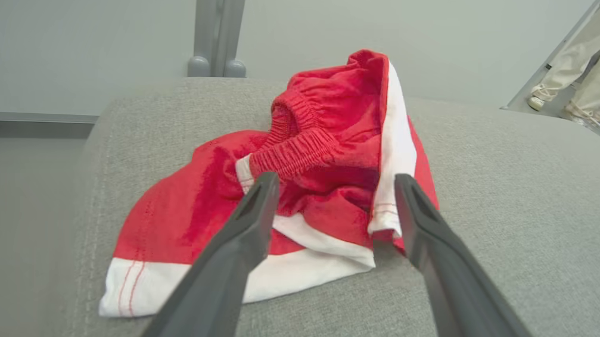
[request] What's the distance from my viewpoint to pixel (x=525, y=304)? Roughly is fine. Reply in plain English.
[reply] Estimated at 21 cm.
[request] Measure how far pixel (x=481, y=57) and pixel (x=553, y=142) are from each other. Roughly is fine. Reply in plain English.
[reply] Just about 40 cm.
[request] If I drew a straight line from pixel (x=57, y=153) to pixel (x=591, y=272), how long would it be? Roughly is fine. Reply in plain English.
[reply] That's roughly 85 cm.
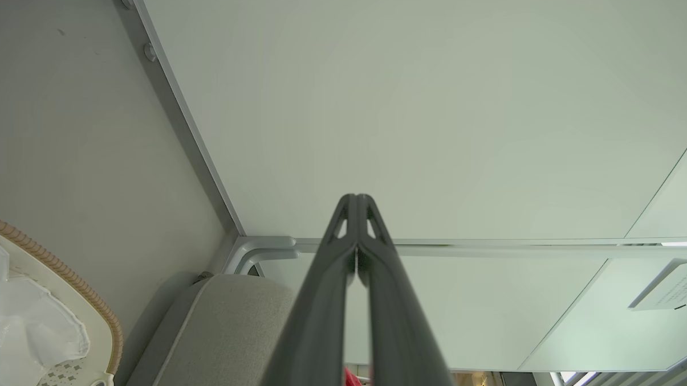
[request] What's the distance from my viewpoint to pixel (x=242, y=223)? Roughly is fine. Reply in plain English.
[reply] Estimated at 84 cm.
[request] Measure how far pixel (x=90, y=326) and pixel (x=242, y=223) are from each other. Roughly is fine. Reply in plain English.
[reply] Just about 48 cm.
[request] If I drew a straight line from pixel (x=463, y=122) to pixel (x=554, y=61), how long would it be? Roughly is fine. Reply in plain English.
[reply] That's roughly 18 cm.
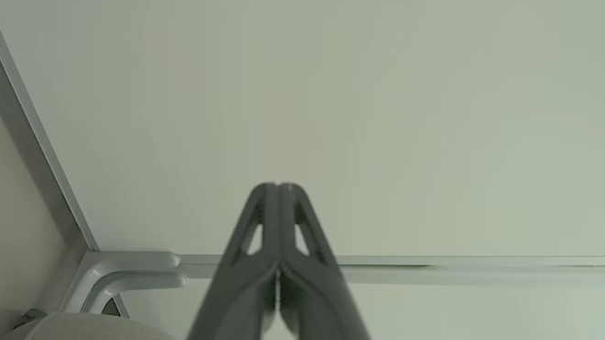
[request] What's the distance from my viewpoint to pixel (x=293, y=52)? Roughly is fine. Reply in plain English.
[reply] Estimated at 59 cm.
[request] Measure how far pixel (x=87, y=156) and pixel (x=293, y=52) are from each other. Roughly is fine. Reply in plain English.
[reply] Just about 37 cm.
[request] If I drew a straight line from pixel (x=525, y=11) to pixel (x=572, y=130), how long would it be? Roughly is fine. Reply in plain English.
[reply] That's roughly 19 cm.
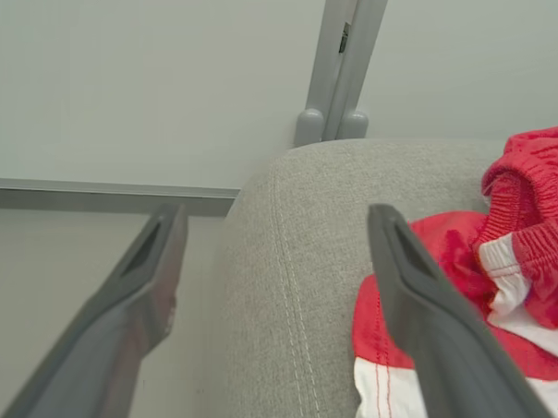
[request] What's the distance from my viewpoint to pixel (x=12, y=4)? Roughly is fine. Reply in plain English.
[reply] Estimated at 51 cm.
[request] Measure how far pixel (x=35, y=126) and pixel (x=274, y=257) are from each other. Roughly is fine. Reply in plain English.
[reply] Just about 49 cm.
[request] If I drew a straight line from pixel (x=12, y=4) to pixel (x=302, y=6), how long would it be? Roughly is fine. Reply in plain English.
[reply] That's roughly 35 cm.
